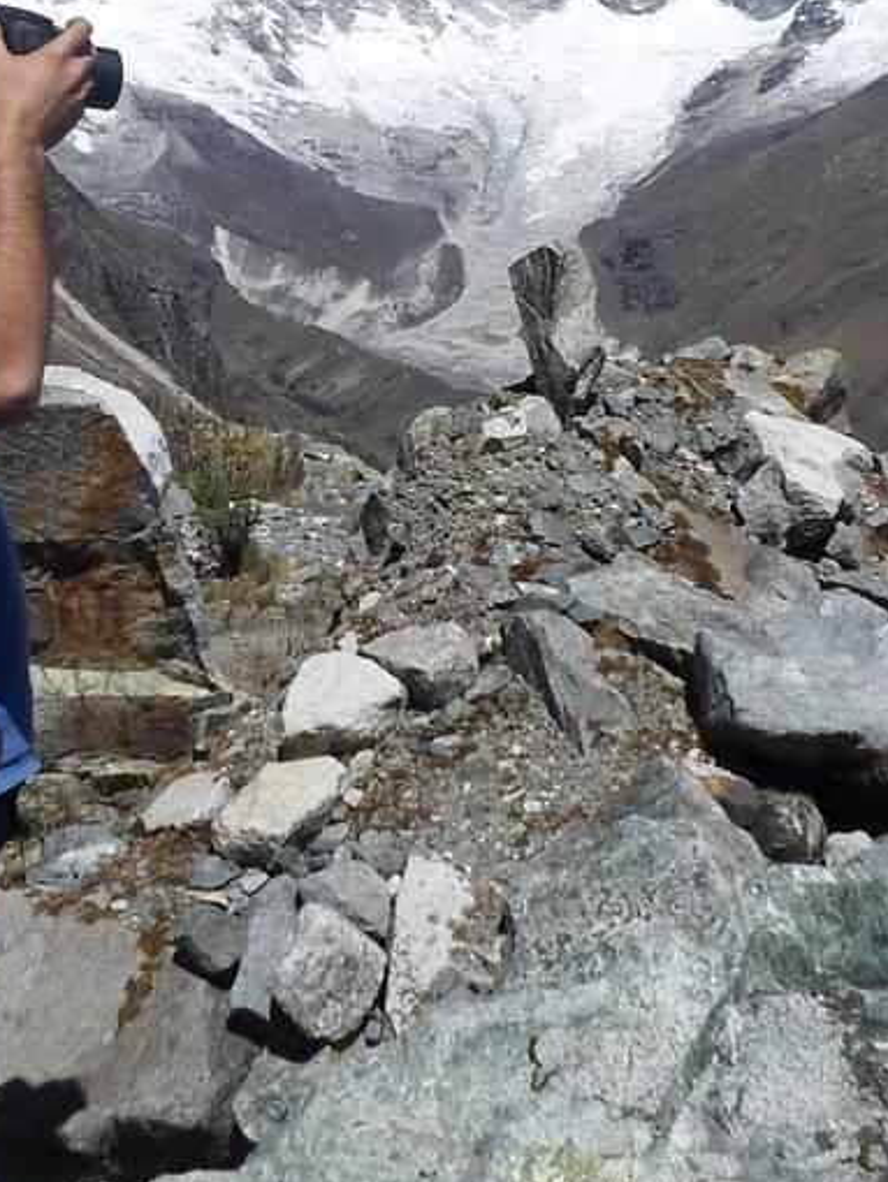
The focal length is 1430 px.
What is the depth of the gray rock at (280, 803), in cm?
382.6
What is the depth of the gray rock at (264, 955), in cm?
330.3
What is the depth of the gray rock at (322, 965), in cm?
324.0
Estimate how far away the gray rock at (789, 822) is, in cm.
389.2
